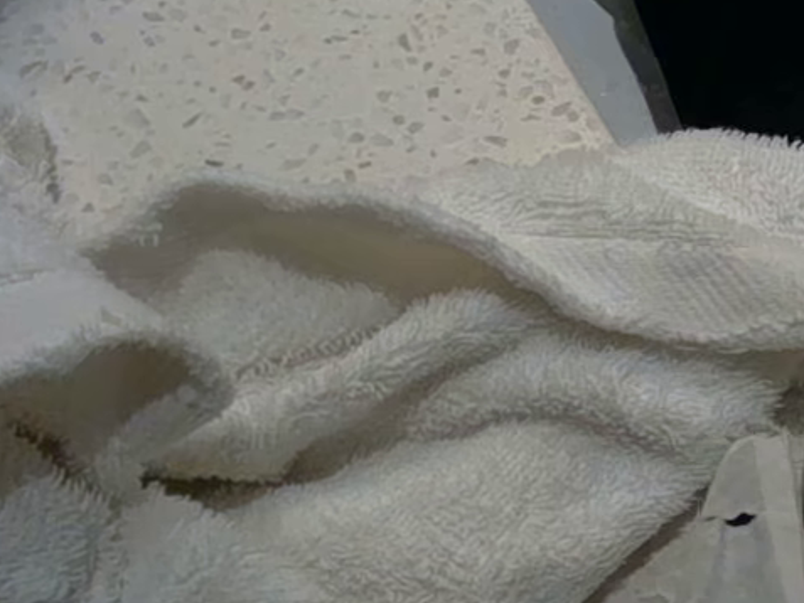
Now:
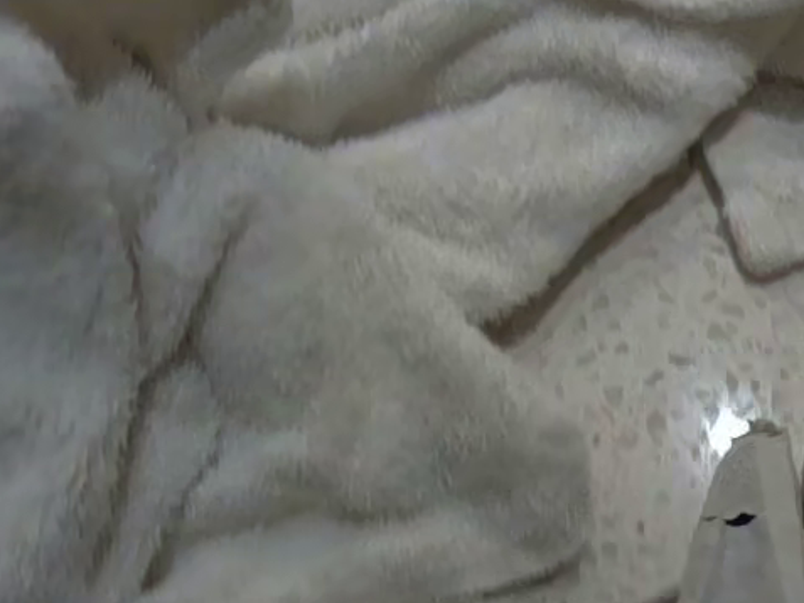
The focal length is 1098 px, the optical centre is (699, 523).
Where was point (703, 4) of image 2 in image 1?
[719, 337]
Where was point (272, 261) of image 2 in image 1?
out of view
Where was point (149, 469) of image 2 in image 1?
out of view
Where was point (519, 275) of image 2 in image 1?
out of view
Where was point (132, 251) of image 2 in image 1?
out of view
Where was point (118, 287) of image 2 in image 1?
out of view
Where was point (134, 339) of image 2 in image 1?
out of view
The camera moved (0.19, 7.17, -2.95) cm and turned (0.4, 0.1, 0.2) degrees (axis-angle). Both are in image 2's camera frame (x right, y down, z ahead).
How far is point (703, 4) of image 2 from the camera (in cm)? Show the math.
In image 1: (719, 337)
Lens distortion: small
Without the rotation = (719, 337) rotated by (-0.4, -0.1, -0.2) degrees = (716, 345)
Shift in y = 345 - 4 = 341 px
Pixels from centre = 345 - 523 = -178 px
Depth = (focal length * move down - pixels from centre * move ahead) / shift = (1098 * 7.17 - (-178) * (-2.95)) / 341 = (7872.66 - 525.1) / 341 = 7347.56 / 341 = 21.5 cm
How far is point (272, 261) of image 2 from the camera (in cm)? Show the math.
In image 1: out of view, so can't triangulate
Estimated depth ~ 19.3 cm
